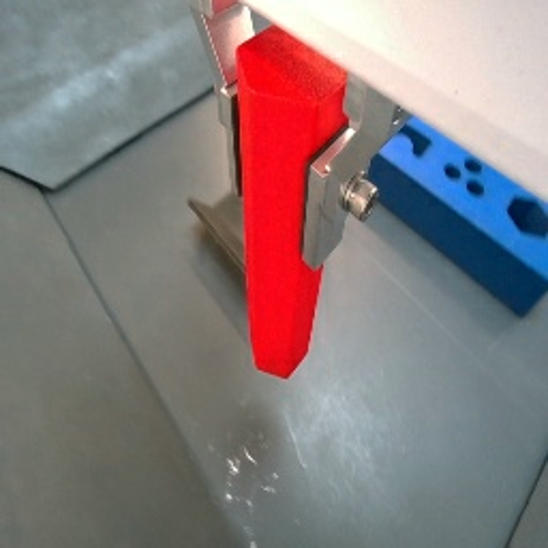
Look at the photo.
What depth would a depth sensor at the camera report for the spot at pixel (367, 386)? [inches] Answer: 12.5
What depth would a depth sensor at the camera report for the spot at pixel (255, 161)? [inches] Answer: 4.7
What depth would a depth sensor at the camera report for the spot at pixel (435, 208)? [inches] Answer: 14.2
What depth would a depth sensor at the camera report for the spot at pixel (227, 493)? [inches] Answer: 11.0
